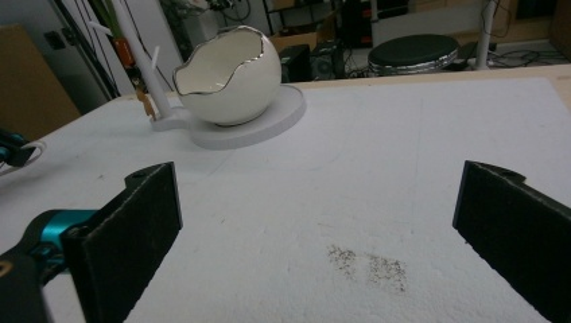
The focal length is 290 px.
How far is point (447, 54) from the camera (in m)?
1.012
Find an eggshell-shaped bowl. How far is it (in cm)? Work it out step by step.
Pixel: (226, 100)
Edge pixels: (184, 103), (278, 56)
Size in the image = sqrt((278 - 184)**2 + (103 - 56)**2) = 105 px
Actual size ~ 12.3 cm
Depth = focal length * actual size / size in the image = 290 * 12.3 / 105 = 34.0 cm
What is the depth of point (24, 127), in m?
1.496
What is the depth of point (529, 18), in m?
2.006
